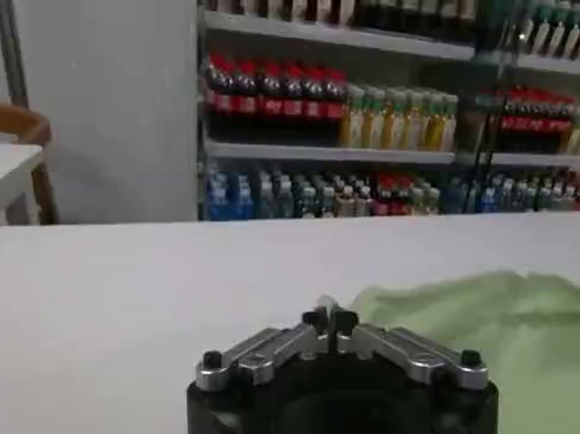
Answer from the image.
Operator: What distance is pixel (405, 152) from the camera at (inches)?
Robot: around 52.6 inches
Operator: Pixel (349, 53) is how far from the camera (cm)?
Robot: around 154.2 centimeters
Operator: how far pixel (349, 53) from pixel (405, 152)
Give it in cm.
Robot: around 50.2 centimeters
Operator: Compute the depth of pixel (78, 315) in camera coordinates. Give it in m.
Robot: around 0.319 meters
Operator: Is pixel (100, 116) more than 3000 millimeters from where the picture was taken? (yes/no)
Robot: no
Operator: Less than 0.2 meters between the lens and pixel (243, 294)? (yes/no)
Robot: no
